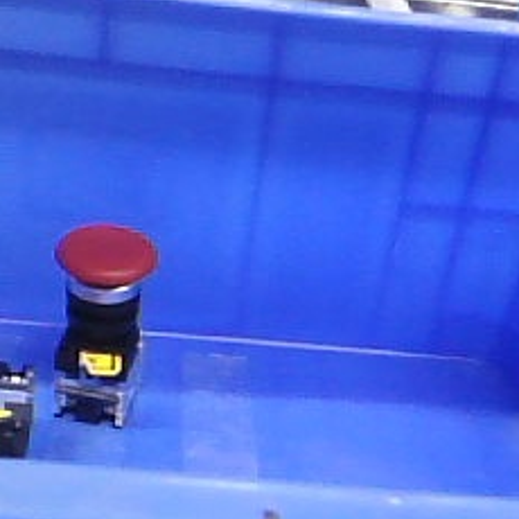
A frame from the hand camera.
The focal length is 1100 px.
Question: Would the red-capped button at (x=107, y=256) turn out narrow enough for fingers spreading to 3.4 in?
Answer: yes

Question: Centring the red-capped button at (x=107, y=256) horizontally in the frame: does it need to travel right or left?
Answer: right

